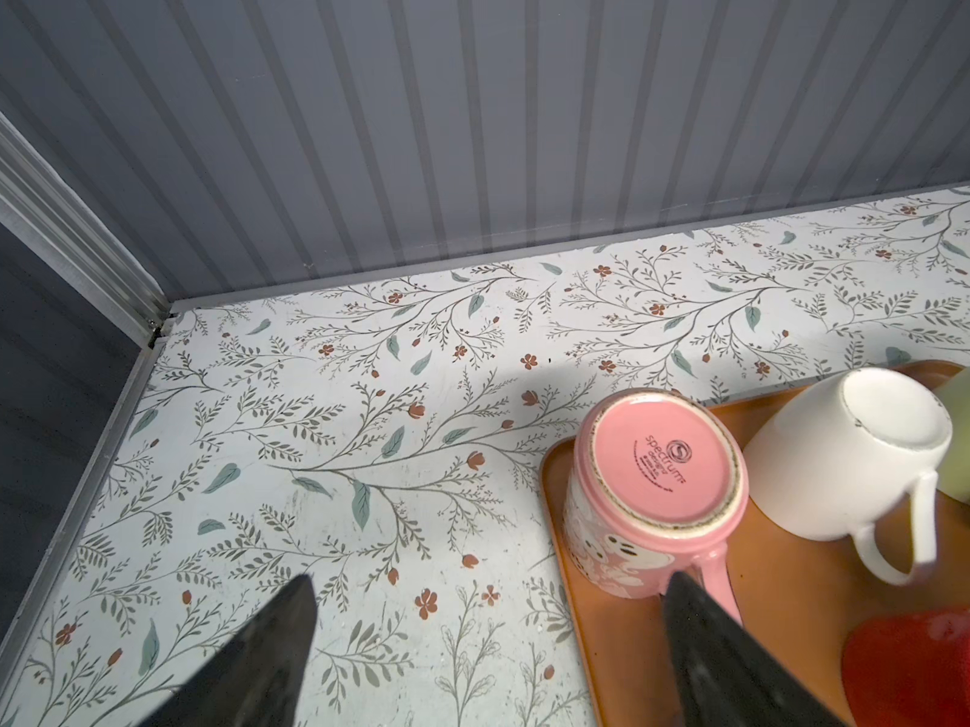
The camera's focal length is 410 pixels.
The distance separating the pink mug near [655, 503] from the fingertips is 13.2 centimeters.
I need to move sideways to line up with the white mug near [849, 448], and the move is 20.4 centimeters right.
The axial distance from the jaws to the white mug near [849, 448] is 12.2 centimeters.
